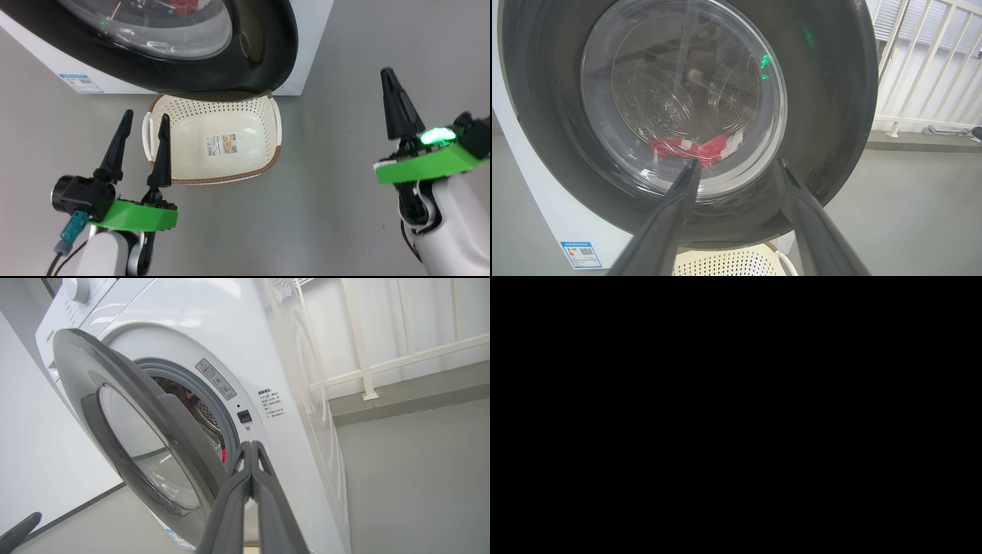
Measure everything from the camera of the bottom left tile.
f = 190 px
From the camera's point of view, is the washing machine seen at (229, 332) more than 0.53 meters away? Format: JSON
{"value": false}
Give an estimate of the distance between the washing machine seen at (229, 332) and the point at (383, 425). Use m. Format: JSON
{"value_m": 0.839}
So how far away from us is the point at (401, 417) in this picture (m)? Format: JSON
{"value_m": 0.797}
The point at (180, 435) or the point at (396, 459), which one's closer? Format: JSON
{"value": "point at (180, 435)"}
What's the distance from my viewpoint to the point at (383, 425) (m)? Format: JSON
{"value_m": 0.798}
